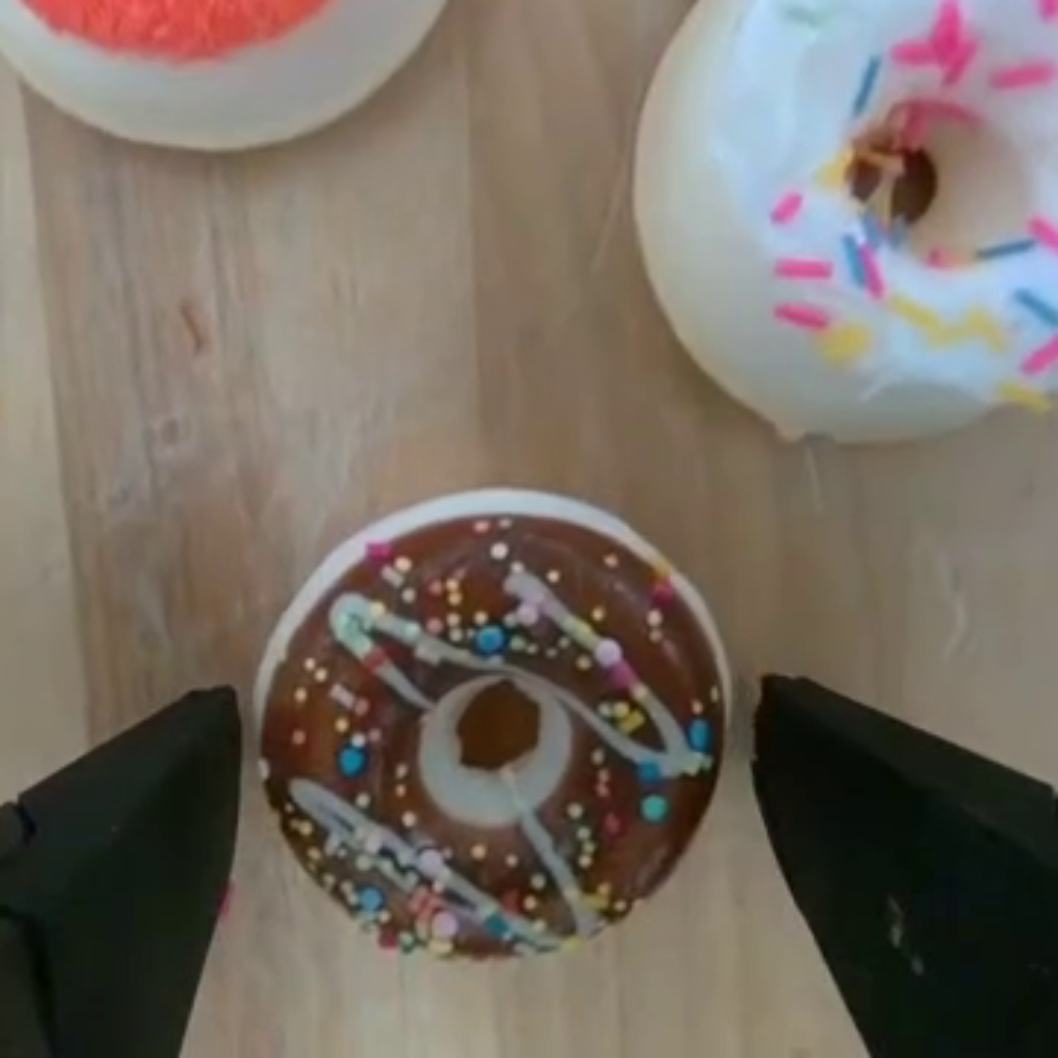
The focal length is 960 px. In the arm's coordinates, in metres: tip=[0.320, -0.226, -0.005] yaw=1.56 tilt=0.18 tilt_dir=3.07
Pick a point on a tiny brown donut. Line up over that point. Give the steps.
Tiny brown donut: pixel (492, 727)
Where the gripper would land: (489, 705)
Offset right in the image ≈ -0.001 m
Offset up in the image ≈ 0.004 m
Image right, in the arm's axes = (cos(yaw), sin(yaw)) = (cos(1.56), sin(1.56)) = (0.011, 1.000)
Image up, in the arm's axes = (-sin(yaw), cos(yaw)) = (-1.000, 0.011)
Move = offset right × image right + offset up × image up = -0.001 × (0.011, 1.000) + 0.004 × (-1.000, 0.011) = (-0.004, -0.001) m
New position = tip + move = (0.320, -0.226) + (-0.004, -0.001) = (0.316, -0.227) m
Distance to move = √((-0.004)² + (-0.001)²) = 0.004 m
Already lined up (within 0.02 m)? 0.004 < 0.02, so yes
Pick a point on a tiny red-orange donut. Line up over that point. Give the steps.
Tiny red-orange donut: pixel (207, 45)
Where the gripper would land: (489, 705)
Offset right in the image ≈ -0.026 m
Offset up in the image ≈ 0.064 m
Image right, in the arm's axes = (cos(yaw), sin(yaw)) = (cos(1.56), sin(1.56)) = (0.011, 1.000)
Image up, in the arm's axes = (-sin(yaw), cos(yaw)) = (-1.000, 0.011)
Move = offset right × image right + offset up × image up = -0.026 × (0.011, 1.000) + 0.064 × (-1.000, 0.011) = (-0.064, -0.025) m
New position = tip + move = (0.320, -0.226) + (-0.064, -0.025) = (0.256, -0.251) m
Distance to move = √((-0.064)² + (-0.025)²) = 0.069 m
Already lined up (within 0.02 m)? 0.069 ≥ 0.02, so no
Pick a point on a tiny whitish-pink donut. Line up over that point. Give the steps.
Tiny whitish-pink donut: pixel (941, 192)
Where the gripper would land: (489, 705)
Offset right in the image ≈ 0.039 m
Offset up in the image ≈ 0.054 m
Image right, in the arm's axes = (cos(yaw), sin(yaw)) = (cos(1.56), sin(1.56)) = (0.011, 1.000)
Image up, in the arm's axes = (-sin(yaw), cos(yaw)) = (-1.000, 0.011)
Move = offset right × image right + offset up × image up = 0.039 × (0.011, 1.000) + 0.054 × (-1.000, 0.011) = (-0.054, 0.040) m
New position = tip + move = (0.320, -0.226) + (-0.054, 0.040) = (0.266, -0.186) m
Distance to move = √((-0.054)² + 0.040²) = 0.067 m
Already lined up (within 0.02 m)? 0.067 ≥ 0.02, so no
